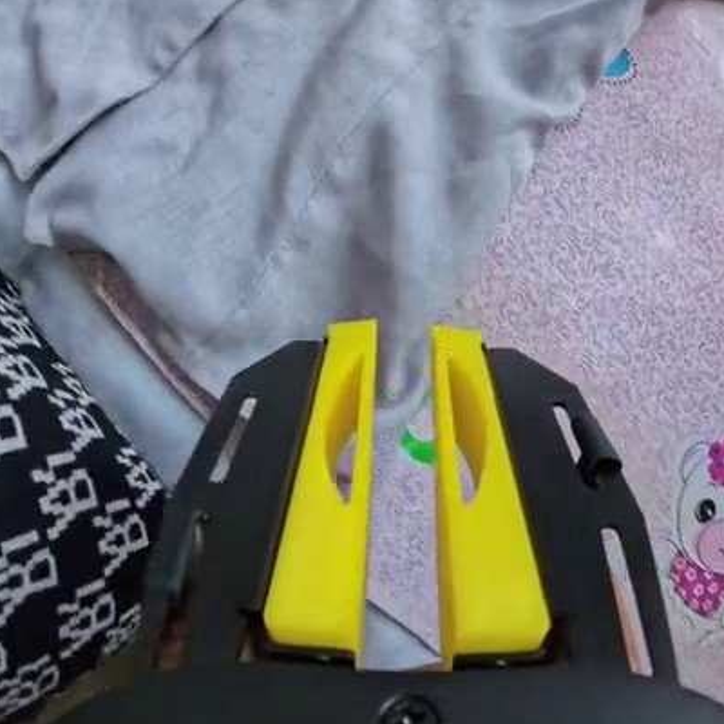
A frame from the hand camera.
What distance separates the surface at 71,411 from the camera?
(A) 0.214 m
(B) 0.141 m
A
Relative to the surface at 265,471, how far back does the surface at 457,55 sit?
(A) 0.069 m
(B) 0.145 m
B
Say which is nearer to the lens: the surface at 78,540 or the surface at 409,73.
(A) the surface at 78,540
(B) the surface at 409,73
A
Give me the direct distance from the surface at 78,540 to the surface at 71,411.
(A) 0.030 m
(B) 0.059 m
B
Any idea how far the surface at 480,190 is from the surface at 265,471?
(A) 0.207 m
(B) 0.140 m
A
I want to know how far the surface at 279,46 is from the camera.
(A) 0.236 m
(B) 0.124 m
(C) 0.450 m
A
Say the depth of the surface at 480,190.
(A) 0.243 m
(B) 0.166 m
A
